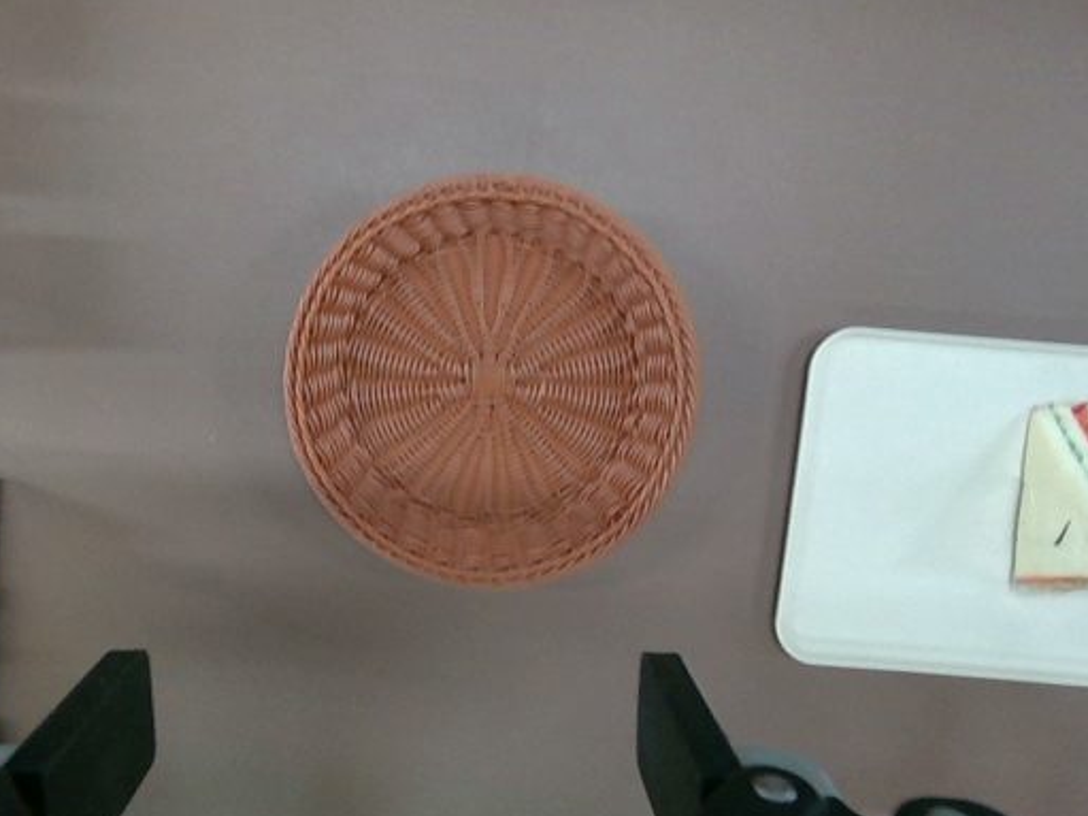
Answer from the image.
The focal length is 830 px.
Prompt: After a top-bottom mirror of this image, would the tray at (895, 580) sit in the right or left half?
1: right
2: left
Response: 1

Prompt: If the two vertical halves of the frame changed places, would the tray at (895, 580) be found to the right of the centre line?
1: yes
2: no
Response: 2

